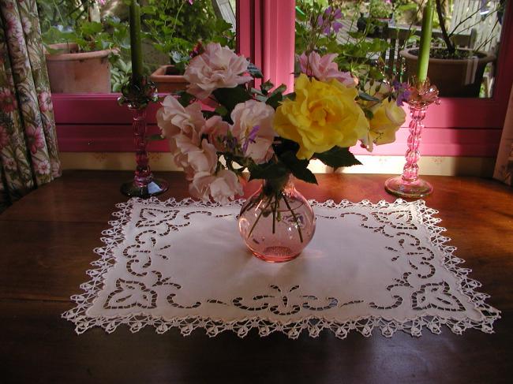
1. Give an estimate of the distance between the round glass vase seen at (277, 221) and the bouquet of flowers seen at (270, 121). Answer in cm.
Roughly 17.7 centimeters
2. How much distance separates the camera from the lace doily? Answer in cm.
Roughly 104.0 centimeters
3. I'd like the distance from the camera to the pink glass candlestick seen at (413, 153). Answer in cm.
Roughly 134.2 centimeters
